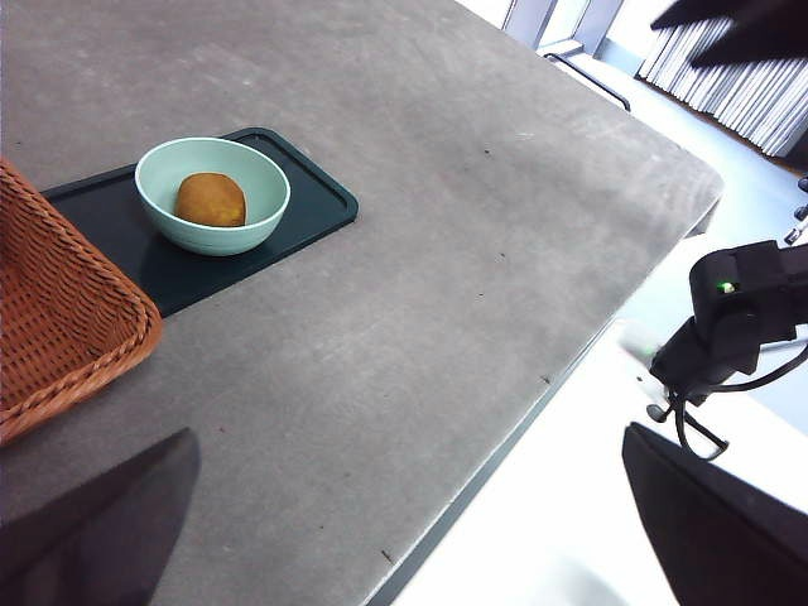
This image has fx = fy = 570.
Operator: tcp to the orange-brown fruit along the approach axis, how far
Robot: 0.369 m.
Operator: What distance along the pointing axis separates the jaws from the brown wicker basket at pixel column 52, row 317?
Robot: 0.274 m.
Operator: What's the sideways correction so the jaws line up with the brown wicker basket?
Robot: 0.257 m left.
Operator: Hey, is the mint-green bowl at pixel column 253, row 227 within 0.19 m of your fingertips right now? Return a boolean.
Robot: False
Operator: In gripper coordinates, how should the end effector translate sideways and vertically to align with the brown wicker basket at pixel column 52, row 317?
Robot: 0.257 m left, then 0.081 m down.
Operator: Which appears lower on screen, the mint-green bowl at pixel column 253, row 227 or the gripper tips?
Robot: The gripper tips.
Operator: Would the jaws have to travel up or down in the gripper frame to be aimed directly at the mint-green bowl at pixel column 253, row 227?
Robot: Down.
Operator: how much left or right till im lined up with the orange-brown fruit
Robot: 0.168 m left.
